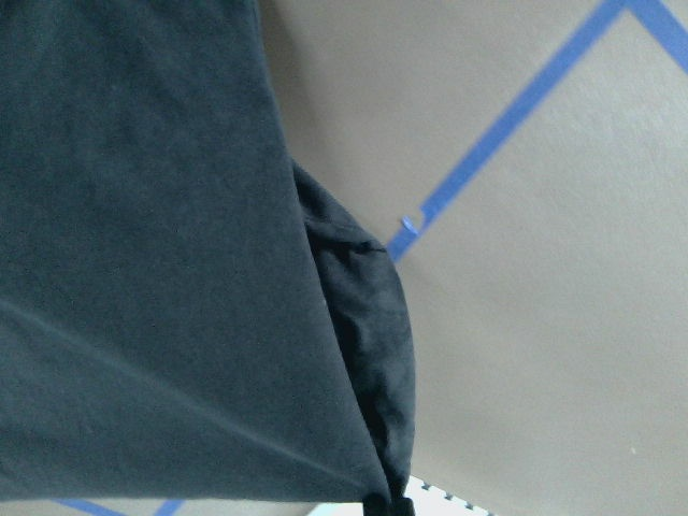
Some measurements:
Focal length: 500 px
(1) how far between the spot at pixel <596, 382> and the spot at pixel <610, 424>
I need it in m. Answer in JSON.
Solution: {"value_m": 0.039}
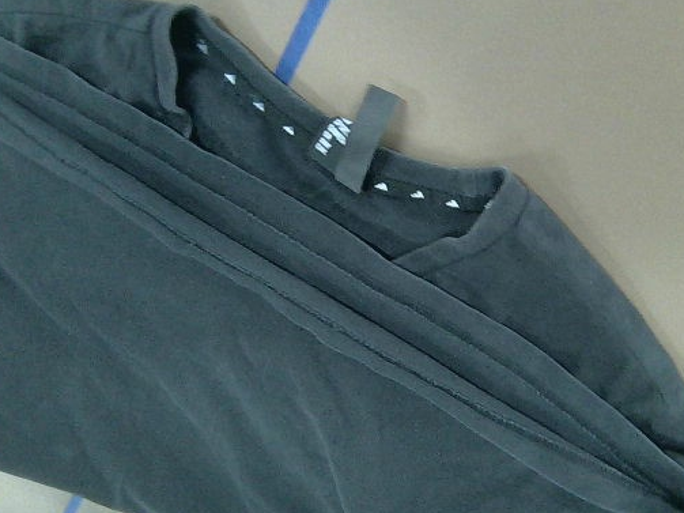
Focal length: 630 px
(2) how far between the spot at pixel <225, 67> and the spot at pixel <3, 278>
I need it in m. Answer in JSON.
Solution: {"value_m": 0.258}
